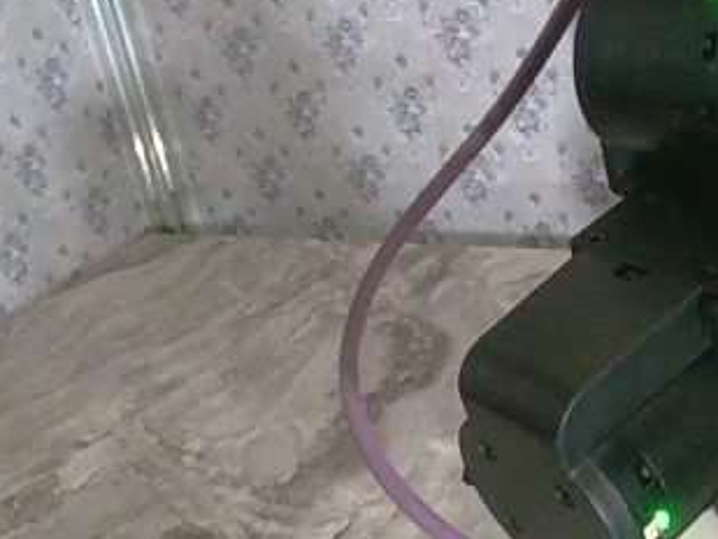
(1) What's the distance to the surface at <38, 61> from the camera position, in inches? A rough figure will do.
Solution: Approx. 36 inches.
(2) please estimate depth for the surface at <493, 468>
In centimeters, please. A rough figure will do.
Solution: Approx. 22 centimeters.
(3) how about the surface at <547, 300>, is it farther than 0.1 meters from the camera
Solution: Yes.
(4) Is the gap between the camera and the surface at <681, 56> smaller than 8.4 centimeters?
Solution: No.
